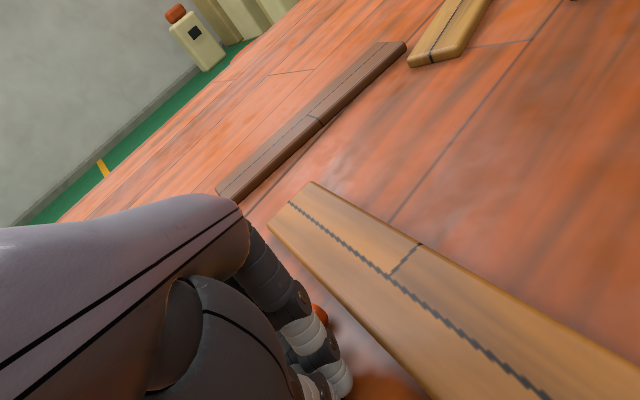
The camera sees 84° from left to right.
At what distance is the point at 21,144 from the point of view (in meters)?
5.651

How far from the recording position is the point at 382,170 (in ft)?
0.815

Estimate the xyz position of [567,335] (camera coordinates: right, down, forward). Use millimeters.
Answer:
(82, 45, 117)

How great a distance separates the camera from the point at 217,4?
618.6 cm

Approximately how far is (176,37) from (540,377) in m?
6.928

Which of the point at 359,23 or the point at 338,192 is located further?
the point at 359,23

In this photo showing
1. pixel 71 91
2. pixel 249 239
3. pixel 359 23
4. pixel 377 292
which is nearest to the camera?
pixel 249 239

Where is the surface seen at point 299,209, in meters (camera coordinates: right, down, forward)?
(-0.015, 0.007, 0.252)

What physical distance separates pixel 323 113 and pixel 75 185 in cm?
688.0

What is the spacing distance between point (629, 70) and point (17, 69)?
7.364 meters

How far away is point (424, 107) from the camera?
273 millimetres

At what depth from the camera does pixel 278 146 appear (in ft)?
1.131

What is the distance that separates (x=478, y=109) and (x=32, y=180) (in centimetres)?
739.1

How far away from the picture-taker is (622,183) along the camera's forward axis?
0.152m

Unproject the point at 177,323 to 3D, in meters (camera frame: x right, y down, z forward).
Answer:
(-0.028, 0.024, 0.069)

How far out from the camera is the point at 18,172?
5704 mm

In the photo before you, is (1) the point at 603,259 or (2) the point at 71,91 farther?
(2) the point at 71,91

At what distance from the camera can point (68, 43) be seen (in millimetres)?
5713

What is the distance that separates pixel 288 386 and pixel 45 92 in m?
7.319

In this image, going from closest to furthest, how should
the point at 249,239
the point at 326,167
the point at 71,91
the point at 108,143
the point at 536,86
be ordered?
the point at 249,239
the point at 536,86
the point at 326,167
the point at 71,91
the point at 108,143

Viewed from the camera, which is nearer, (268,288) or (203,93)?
(268,288)

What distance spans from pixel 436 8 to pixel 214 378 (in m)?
0.431

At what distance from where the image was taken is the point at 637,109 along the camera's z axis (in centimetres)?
17.2
